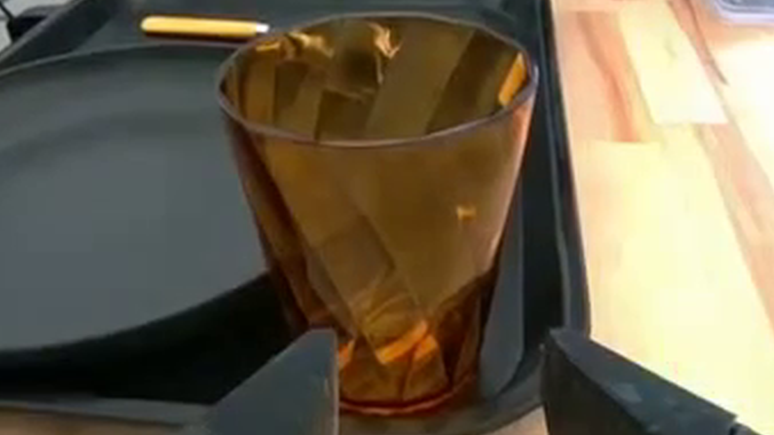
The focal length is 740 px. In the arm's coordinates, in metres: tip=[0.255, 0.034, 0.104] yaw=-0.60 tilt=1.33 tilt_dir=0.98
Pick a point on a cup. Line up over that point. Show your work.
Cup: pixel (378, 202)
Going straight down, the gripper lands: below the image
Gap right in the image: about -0.012 m
Gap up in the image: about 0.078 m
Image right, in the arm's axes = (cos(yaw), sin(yaw)) = (cos(-0.60), sin(-0.60)) = (0.825, -0.565)
Image up, in the arm's axes = (-sin(yaw), cos(yaw)) = (0.565, 0.825)
Move = gap right * image right + gap up * image up = -0.012 * (0.825, -0.565) + 0.078 * (0.565, 0.825) = (0.034, 0.071) m
Goal = tip + move = (0.255, 0.034) + (0.034, 0.071) = (0.289, 0.105) m
Length of the move = sqrt(0.034^2 + 0.071^2) = 0.079 m
Lined up to begin with (within 0.02 m)? 0.079 >= 0.02, so no
